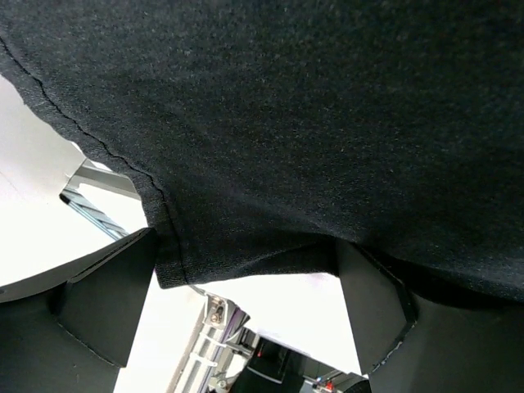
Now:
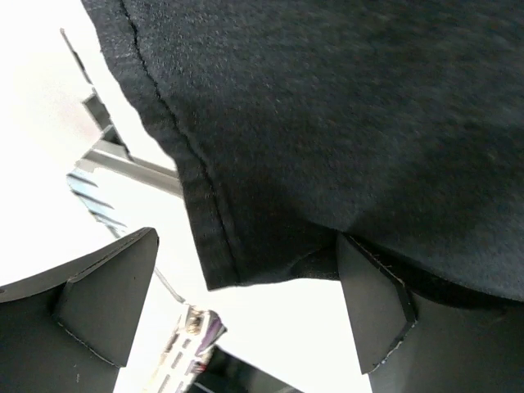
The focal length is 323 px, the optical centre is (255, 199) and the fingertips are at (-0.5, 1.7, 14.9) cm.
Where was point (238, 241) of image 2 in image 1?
[187, 244]
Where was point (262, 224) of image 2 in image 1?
[211, 229]
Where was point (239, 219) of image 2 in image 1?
[188, 225]
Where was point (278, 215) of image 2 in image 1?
[228, 220]
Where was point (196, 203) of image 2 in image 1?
[151, 210]
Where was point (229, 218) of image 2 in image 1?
[179, 223]
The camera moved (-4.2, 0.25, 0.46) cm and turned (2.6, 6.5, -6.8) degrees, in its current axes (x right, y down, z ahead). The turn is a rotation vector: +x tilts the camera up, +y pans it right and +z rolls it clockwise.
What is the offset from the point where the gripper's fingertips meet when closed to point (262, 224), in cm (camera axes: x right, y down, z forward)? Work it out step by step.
In image 1: (211, 229)
Lens distortion: small
Corrected for the turn = (211, 229) rotated by (-2.6, -6.5, 6.8) degrees = (168, 237)
Disparity in x = 168 - 262 = -94 px
Pixels from centre = 168 - 255 = -87 px
Depth = (focal length * move right - pixels from centre * move ahead) / disparity = (323 * (-4.2) - (-87) * 0.46) / (-94) = (-1356.6 - (-40.02)) / (-94) = -1316.58 / (-94) = 14.0 cm
Right of the camera = (x - centre x) * depth / focal length = (262 - 255) * 14.0 / 323 = 0.3 cm
Down from the camera = (y - centre y) * depth / focal length = (224 - 199) * 14.0 / 323 = 1.1 cm
From the fingertips = (right, down, depth) - fingertips = (0.3, 1.1, 14.0) - (-0.5, 1.7, 14.9) = (0.8, -0.6, -0.9) cm
Would closing now pinch that exact spot? maybe
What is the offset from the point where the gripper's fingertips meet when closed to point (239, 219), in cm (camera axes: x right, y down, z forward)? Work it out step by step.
In image 1: (188, 225)
Lens distortion: small
Corrected for the turn = (188, 225) rotated by (-2.6, -6.5, 6.8) degrees = (145, 230)
Disparity in x = 145 - 239 = -94 px
Pixels from centre = 145 - 255 = -110 px
Depth = (focal length * move right - pixels from centre * move ahead) / disparity = (323 * (-4.2) - (-110) * 0.46) / (-94) = (-1356.6 - (-50.6)) / (-94) = -1306 / (-94) = 13.9 cm
Right of the camera = (x - centre x) * depth / focal length = (239 - 255) * 13.9 / 323 = -0.7 cm
Down from the camera = (y - centre y) * depth / focal length = (219 - 199) * 13.9 / 323 = 0.9 cm
From the fingertips = (right, down, depth) - fingertips = (-0.7, 0.9, 13.9) - (-0.5, 1.7, 14.9) = (-0.2, -0.8, -1.0) cm
Would closing now pinch that exact spot? maybe
